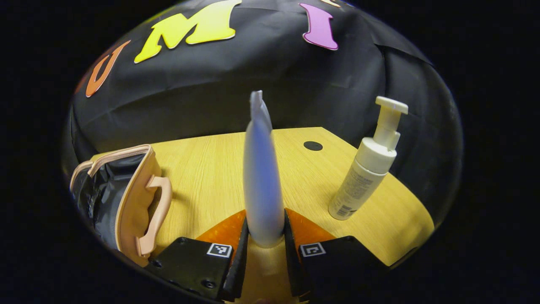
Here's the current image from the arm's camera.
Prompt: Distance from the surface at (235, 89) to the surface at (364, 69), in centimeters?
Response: 55.1 cm

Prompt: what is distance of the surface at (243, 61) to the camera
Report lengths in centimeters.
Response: 27.0 cm

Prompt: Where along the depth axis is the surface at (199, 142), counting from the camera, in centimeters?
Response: 33.6 cm

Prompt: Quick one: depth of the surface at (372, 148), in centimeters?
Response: 9.6 cm

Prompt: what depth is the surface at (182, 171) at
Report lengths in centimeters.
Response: 22.9 cm

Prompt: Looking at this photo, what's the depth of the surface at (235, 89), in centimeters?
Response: 31.5 cm

